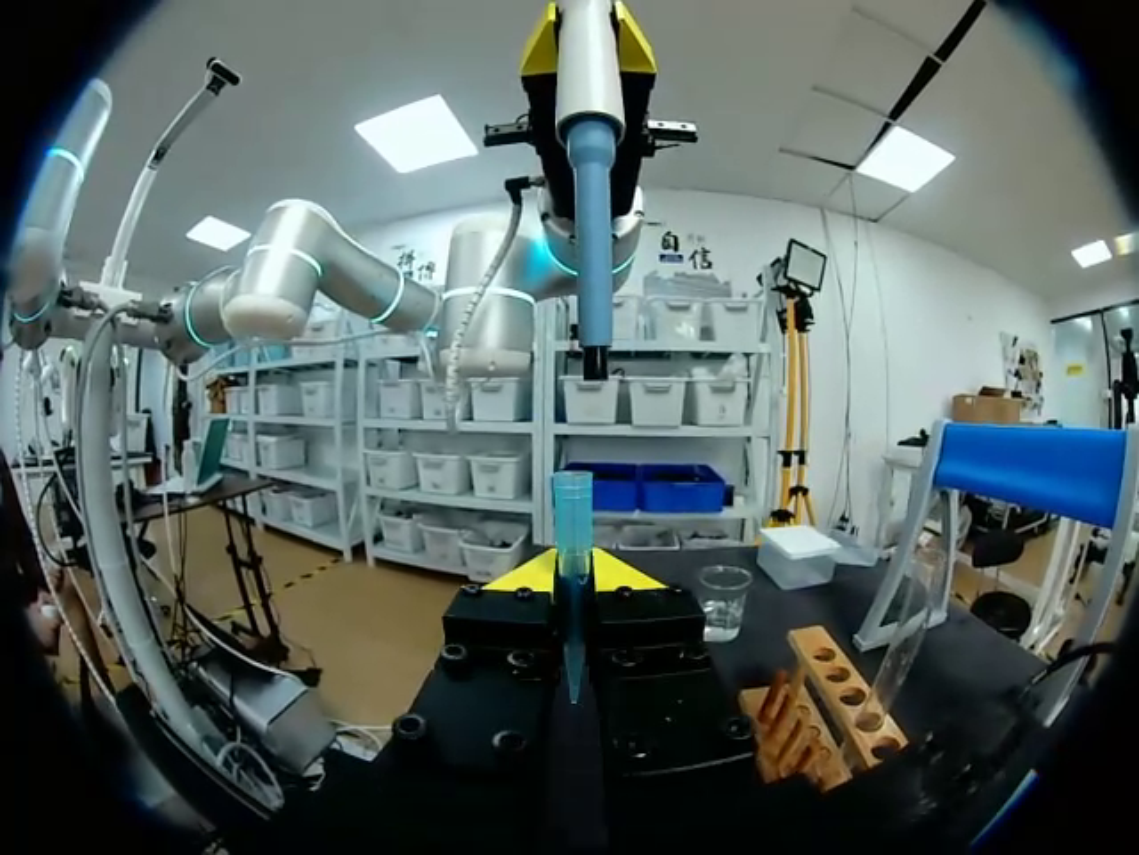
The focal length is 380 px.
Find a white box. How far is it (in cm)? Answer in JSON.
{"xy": [591, 399], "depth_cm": 180.7}
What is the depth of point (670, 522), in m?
2.192
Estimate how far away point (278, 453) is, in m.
2.238
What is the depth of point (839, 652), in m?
0.201
